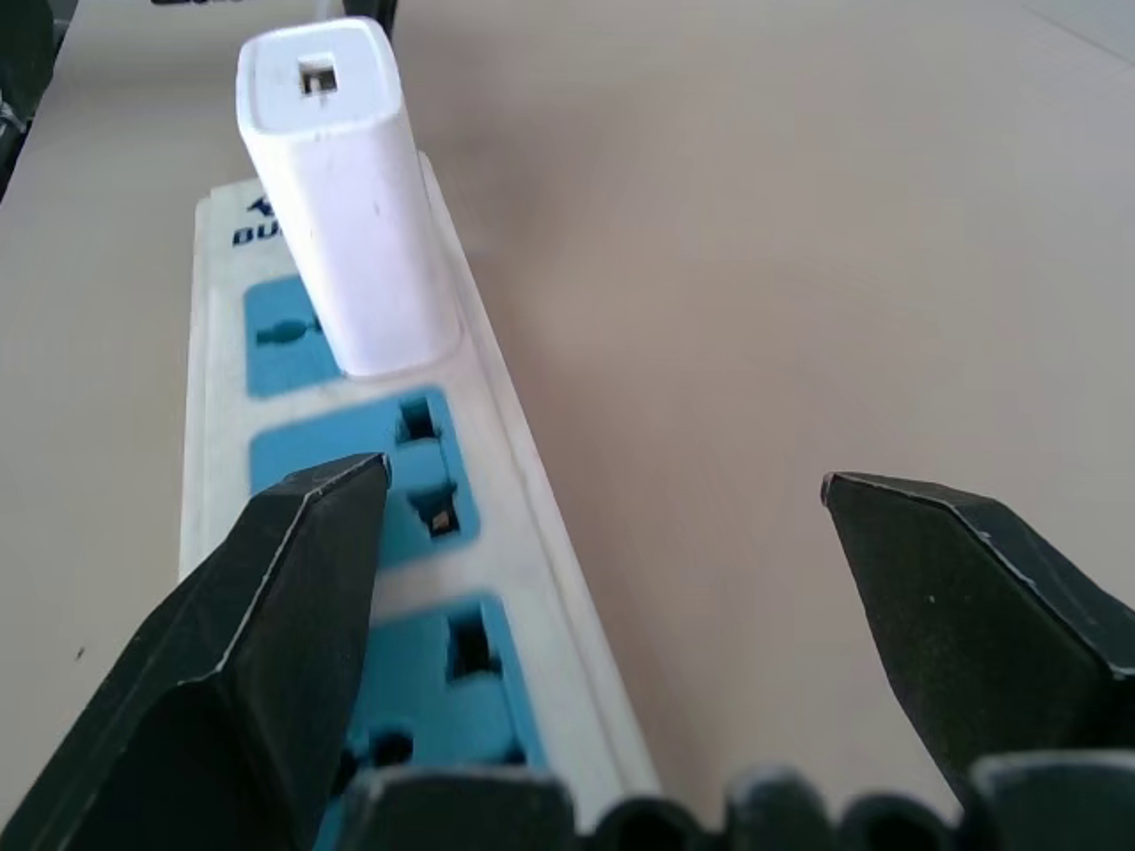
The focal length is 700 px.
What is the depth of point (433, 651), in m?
0.094
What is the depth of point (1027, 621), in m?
0.063
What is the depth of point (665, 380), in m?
0.166
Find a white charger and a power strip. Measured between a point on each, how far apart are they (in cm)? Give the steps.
White charger: pixel (321, 107), depth: about 10.6 cm
Power strip: pixel (474, 527), depth: about 10.8 cm
Offset across the image: about 6.8 cm
Depth offset = 10.8 - 10.6 = 0.2 cm
Total distance = sqrt(offset across the image^2 + depth offset^2) = sqrt(6.8^2 + 0.2^2) = 6.8 cm
